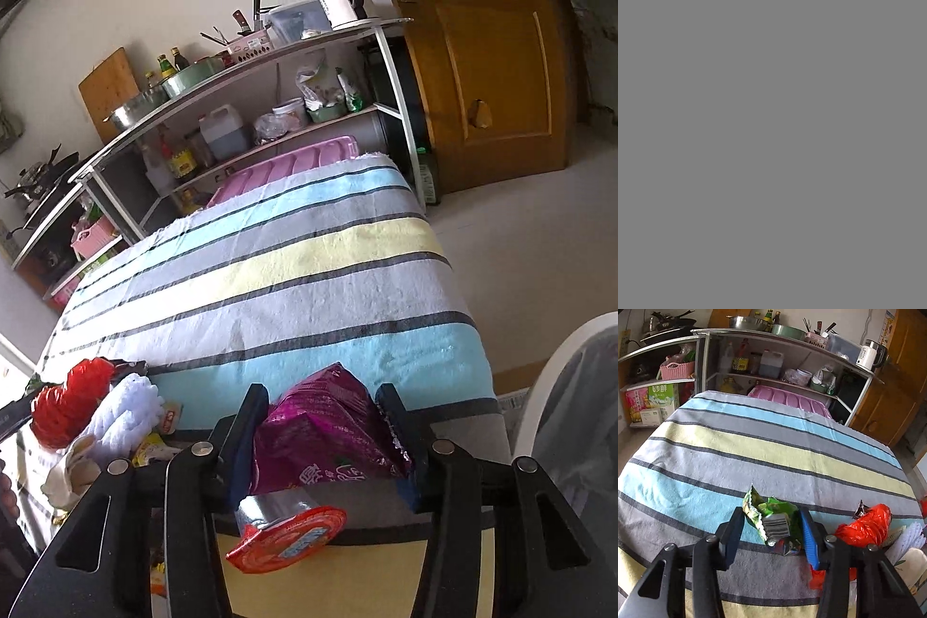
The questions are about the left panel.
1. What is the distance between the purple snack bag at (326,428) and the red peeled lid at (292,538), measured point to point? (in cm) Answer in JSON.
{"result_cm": 4}
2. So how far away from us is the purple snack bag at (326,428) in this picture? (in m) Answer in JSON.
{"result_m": 0.09}
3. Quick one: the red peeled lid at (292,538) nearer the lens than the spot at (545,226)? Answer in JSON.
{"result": true}
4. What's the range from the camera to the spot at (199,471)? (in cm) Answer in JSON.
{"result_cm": 7}
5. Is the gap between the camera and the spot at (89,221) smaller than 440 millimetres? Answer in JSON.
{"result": false}
